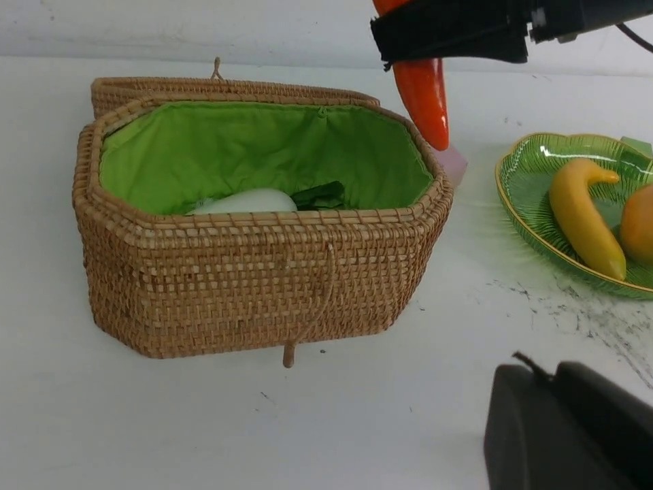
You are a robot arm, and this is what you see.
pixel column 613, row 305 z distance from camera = 59.4 cm
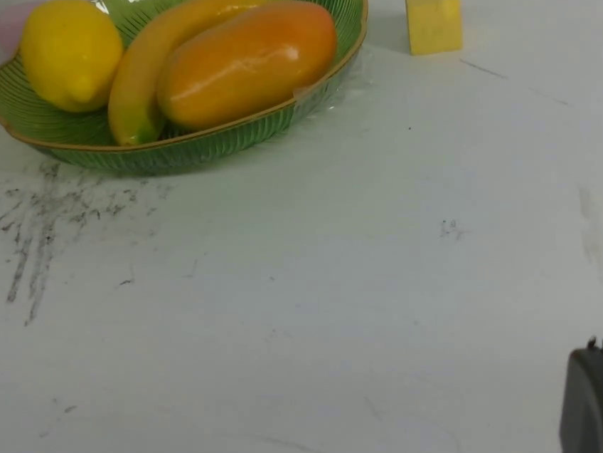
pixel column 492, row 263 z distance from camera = 28.8 cm
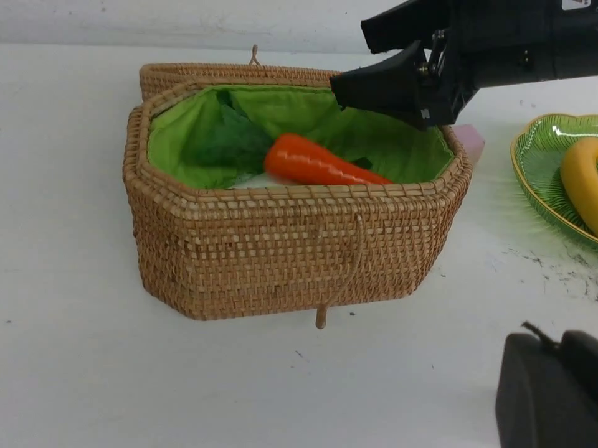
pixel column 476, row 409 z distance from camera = 43.6 cm
